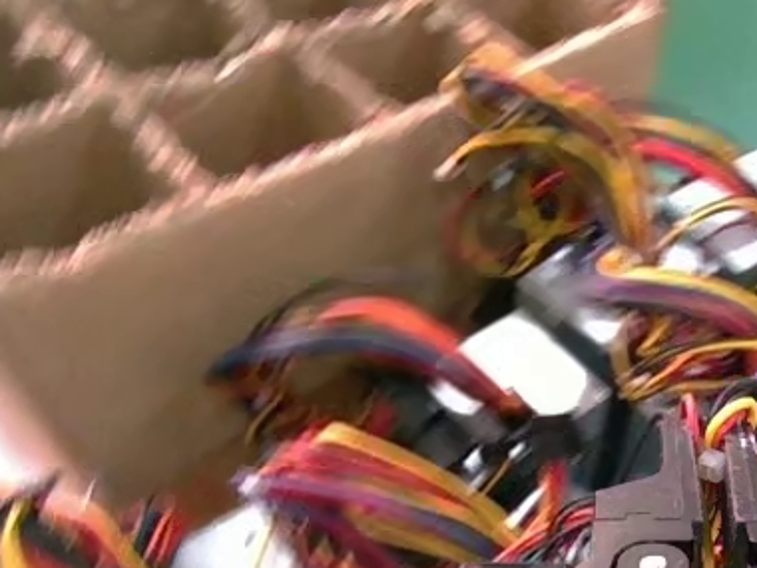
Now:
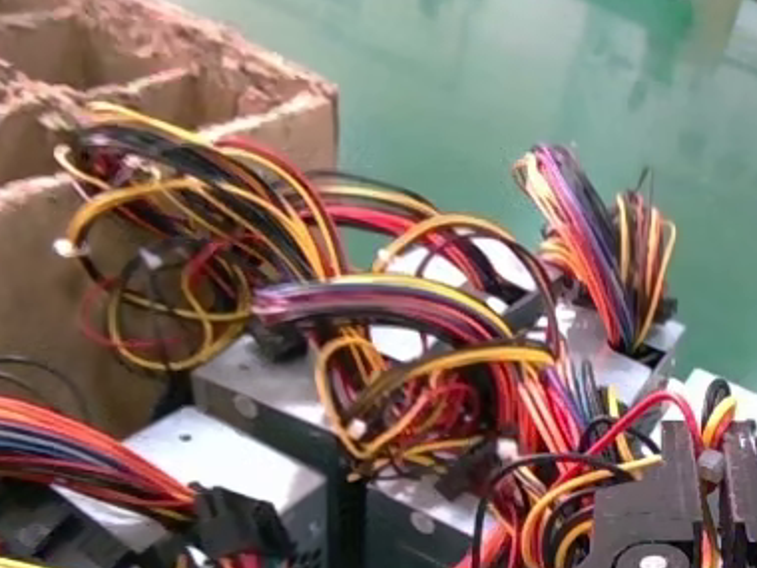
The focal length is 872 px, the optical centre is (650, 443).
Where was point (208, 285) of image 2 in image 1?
[542, 203]
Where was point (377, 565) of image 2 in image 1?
[630, 457]
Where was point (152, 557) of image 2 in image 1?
[487, 449]
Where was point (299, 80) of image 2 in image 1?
out of view
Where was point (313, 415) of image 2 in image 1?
[601, 336]
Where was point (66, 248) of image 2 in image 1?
[447, 172]
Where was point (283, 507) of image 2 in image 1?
[575, 417]
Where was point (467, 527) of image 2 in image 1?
hidden
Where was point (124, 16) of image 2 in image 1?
out of view
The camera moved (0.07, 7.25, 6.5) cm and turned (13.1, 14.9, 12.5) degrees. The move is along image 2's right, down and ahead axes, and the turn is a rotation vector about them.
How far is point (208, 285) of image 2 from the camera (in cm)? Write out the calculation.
Same point in image 1: (542, 203)
Lens distortion: small
With the camera's turn undone = (542, 203) rotated by (-13.1, -14.9, -12.5) degrees = (276, 453)
Disparity in y = 453 - 285 = 168 px
Pixels from centre = 453 - 443 = 10 px
Depth = (focal length · move down - pixels from centre · move ahead) / disparity = (872 · 7.25 - 10 · 6.5) / 168 = (6322 - 65) / 168 = 6257 / 168 = 37.2 cm
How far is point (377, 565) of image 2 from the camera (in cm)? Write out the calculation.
Same point in image 1: (630, 457)
Lens distortion: small
With the camera's turn undone = (630, 457) rotated by (-13.1, -14.9, -12.5) degrees = (420, 696)
Disparity in y = 696 - 565 = 131 px
Pixels from centre = 696 - 443 = 253 px
Depth = (focal length · move down - pixels from centre · move ahead) / disparity = (872 · 7.25 - 253 · 6.5) / 131 = (6322 - 1644.5) / 131 = 4677.5 / 131 = 35.7 cm
